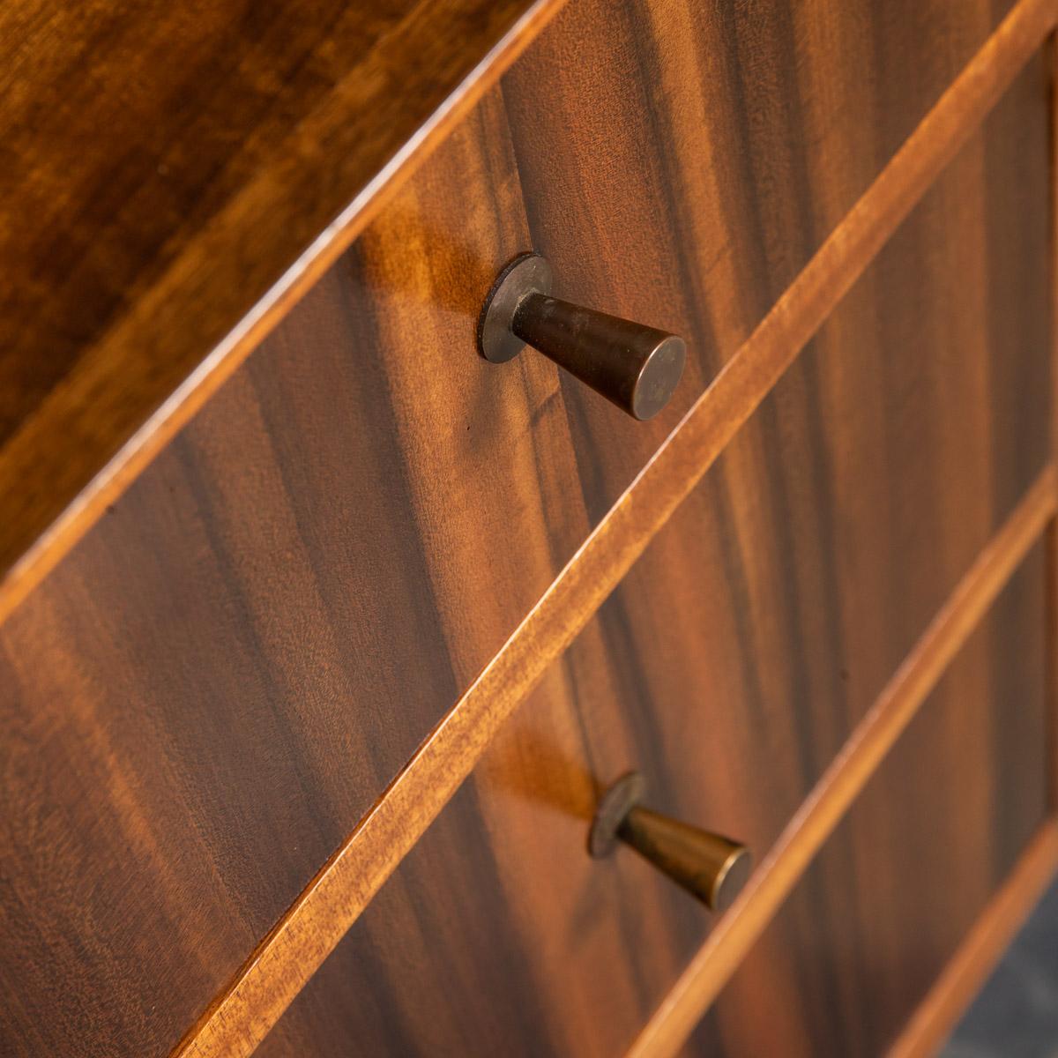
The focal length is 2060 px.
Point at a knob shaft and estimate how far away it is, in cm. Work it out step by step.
Location: (580, 339)
Endpoints: (488, 294), (675, 387)
Span in the image = sqrt((675 - 488)**2 + (387 - 294)**2) = 209 px
True span ~ 3.0 cm
Depth = focal length * true span / span in the image = 2060 * 3.0 / 209 = 29.6 cm
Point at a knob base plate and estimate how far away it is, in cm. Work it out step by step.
Location: (508, 303)
Endpoints: (486, 359), (534, 254)
Span in the image = sqrt((534 - 486)**2 + (359 - 254)**2) = 115 px
True span ~ 1.7 cm
Depth = focal length * true span / span in the image = 2060 * 1.7 / 115 = 30.5 cm
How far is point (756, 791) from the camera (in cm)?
43.2
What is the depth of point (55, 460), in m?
0.246
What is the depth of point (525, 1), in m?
0.262
